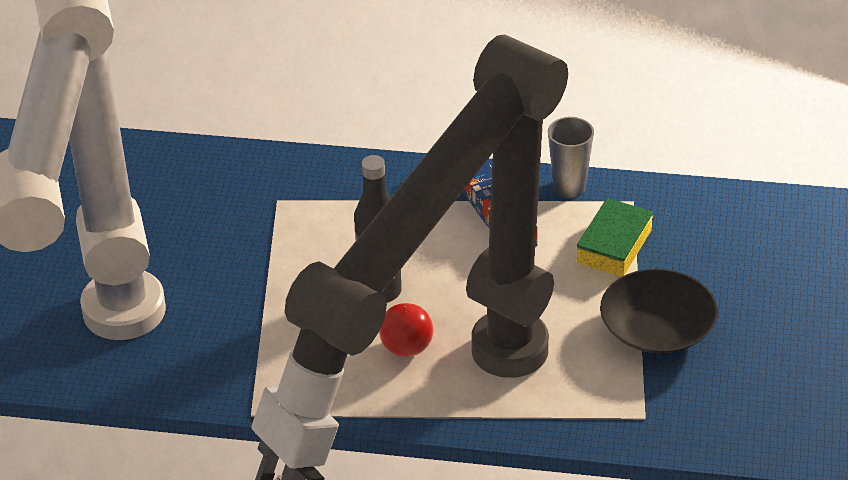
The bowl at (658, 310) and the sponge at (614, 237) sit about 0.13 metres from each other.
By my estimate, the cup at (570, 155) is 3.16 metres from the camera.
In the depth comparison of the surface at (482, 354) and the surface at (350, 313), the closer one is the surface at (350, 313).
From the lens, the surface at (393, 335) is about 2.95 metres away.
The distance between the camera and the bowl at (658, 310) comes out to 3.04 metres.
